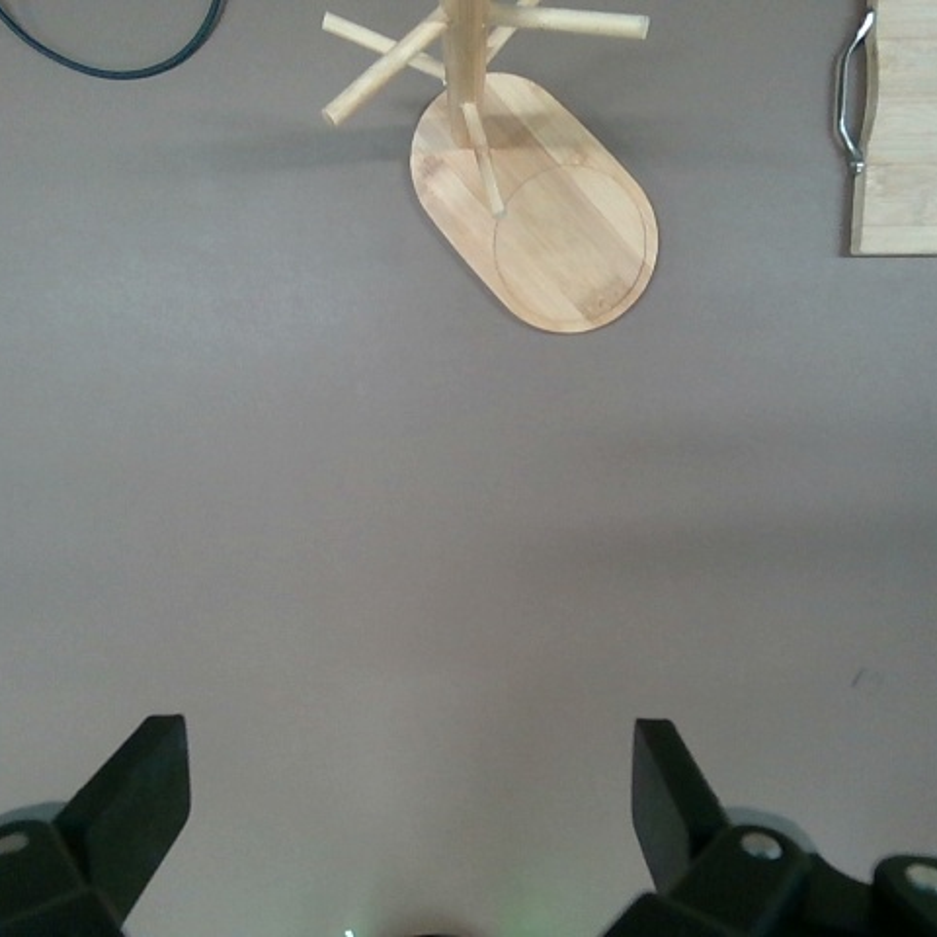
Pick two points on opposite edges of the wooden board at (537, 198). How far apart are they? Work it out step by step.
True size ≈ 13.5 cm
Endpoints: (469, 263), (599, 142)
Apparent size = √((599 - 469)² + (263 - 142)²) = 178 px
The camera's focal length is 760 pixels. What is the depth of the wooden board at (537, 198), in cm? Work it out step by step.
Distance from the camera = focal length × true size / apparent size = 760 × 13.5 / 178 = 57.6 cm
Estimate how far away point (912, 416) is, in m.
0.622
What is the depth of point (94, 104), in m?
0.587
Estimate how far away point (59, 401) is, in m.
0.625
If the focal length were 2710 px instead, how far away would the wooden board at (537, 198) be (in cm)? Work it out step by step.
Distance from the camera = focal length × true size / apparent size = 2710 × 13.5 / 178 = 205.5 cm
